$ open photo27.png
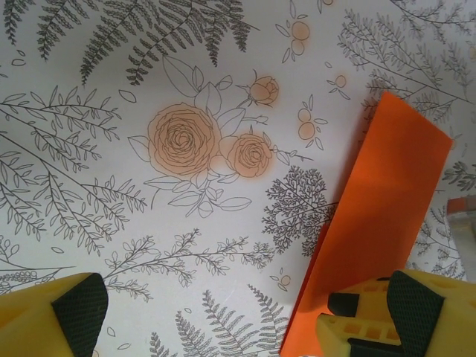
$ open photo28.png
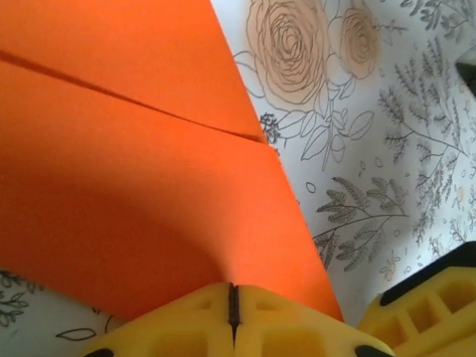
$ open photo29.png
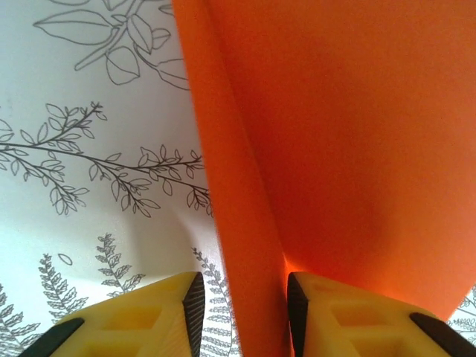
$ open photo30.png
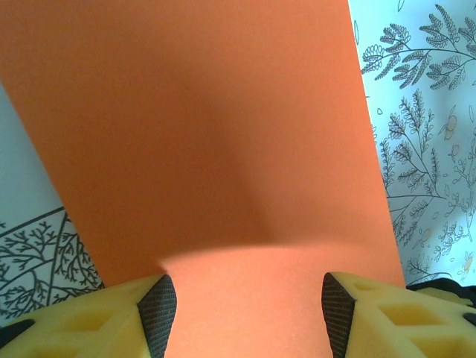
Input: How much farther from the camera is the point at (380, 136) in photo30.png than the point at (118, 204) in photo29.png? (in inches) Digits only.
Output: 1.7
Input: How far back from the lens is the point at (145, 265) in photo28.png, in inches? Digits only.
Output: 3.1
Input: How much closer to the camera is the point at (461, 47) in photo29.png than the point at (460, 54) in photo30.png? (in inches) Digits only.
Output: 2.6
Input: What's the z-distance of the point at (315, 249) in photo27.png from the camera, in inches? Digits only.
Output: 8.1
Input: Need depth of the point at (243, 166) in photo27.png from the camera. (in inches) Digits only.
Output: 6.9
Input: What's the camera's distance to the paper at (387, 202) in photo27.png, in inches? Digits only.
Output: 8.6
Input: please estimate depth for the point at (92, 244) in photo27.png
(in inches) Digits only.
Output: 5.8
